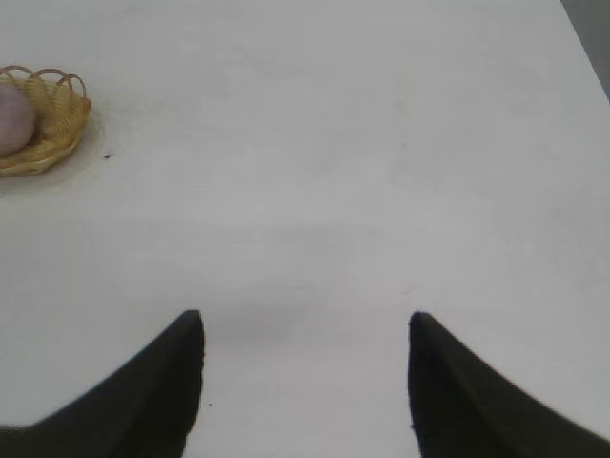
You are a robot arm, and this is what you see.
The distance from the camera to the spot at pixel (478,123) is 19 inches.
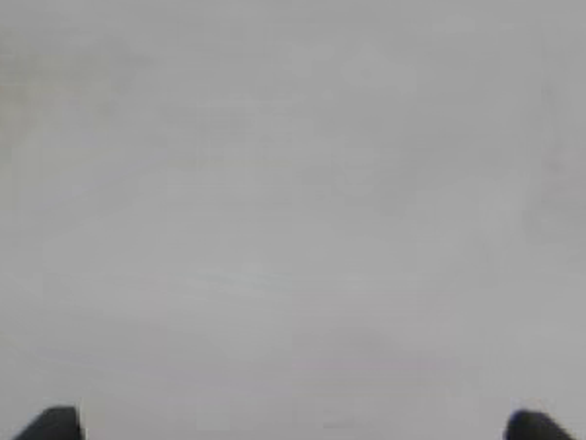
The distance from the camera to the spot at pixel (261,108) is 20 inches.
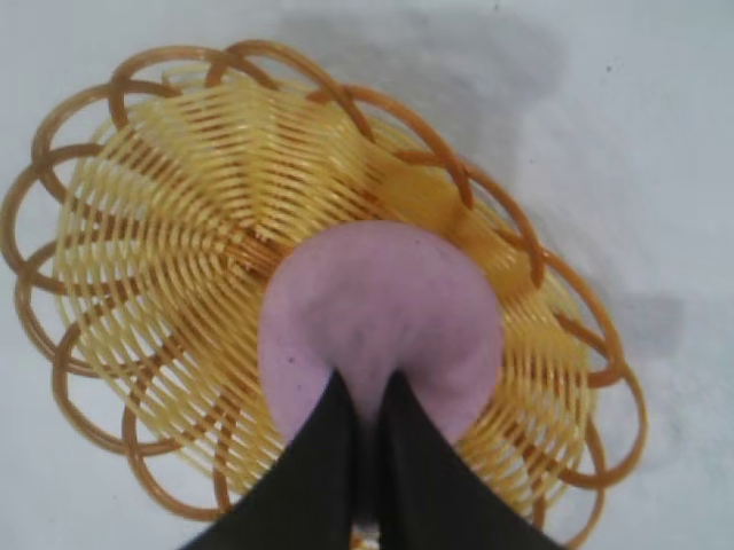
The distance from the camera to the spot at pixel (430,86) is 7 inches.
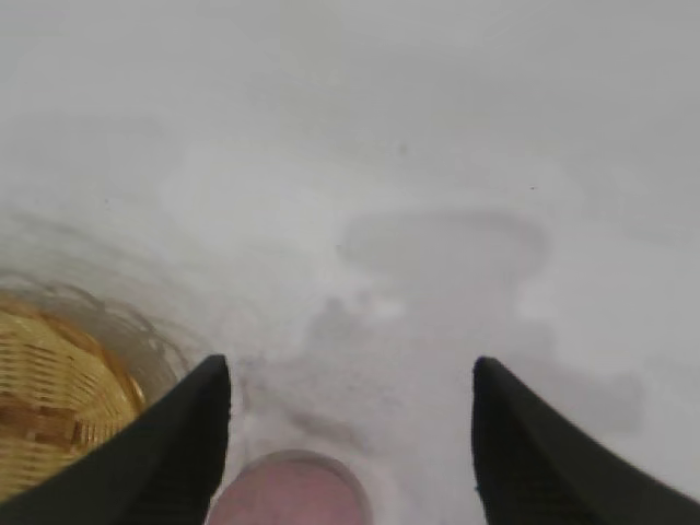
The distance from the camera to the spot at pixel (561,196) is 9 inches.
